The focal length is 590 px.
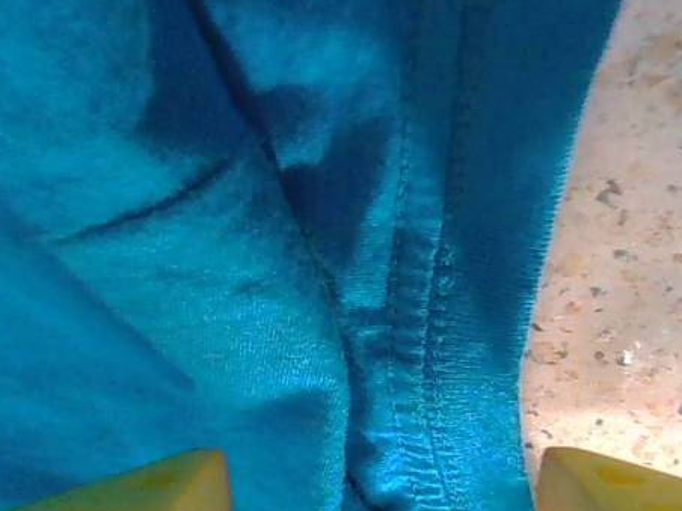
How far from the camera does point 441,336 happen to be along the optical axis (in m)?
0.093

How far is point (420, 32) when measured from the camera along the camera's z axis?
0.252ft

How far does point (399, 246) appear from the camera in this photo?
3.50 inches

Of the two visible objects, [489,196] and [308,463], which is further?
[308,463]

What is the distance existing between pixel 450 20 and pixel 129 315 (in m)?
0.065

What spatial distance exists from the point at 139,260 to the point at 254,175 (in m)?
0.021

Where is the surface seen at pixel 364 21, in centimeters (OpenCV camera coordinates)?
(0.3, -3.0, 7.7)

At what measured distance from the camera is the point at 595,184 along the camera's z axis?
83 millimetres

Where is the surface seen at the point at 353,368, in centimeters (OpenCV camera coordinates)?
(0.2, 1.9, 9.8)

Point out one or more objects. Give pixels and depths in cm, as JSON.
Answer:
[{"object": "stitched hem", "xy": [430, 341], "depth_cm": 9.3}]

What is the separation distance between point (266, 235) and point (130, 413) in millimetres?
48

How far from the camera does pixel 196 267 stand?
0.283 feet

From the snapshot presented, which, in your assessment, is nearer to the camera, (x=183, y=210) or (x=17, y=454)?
(x=183, y=210)

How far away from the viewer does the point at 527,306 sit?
0.090 meters

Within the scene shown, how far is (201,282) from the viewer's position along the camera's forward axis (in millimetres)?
88

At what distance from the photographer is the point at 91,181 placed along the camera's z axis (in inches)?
3.21

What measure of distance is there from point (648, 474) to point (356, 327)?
46 millimetres
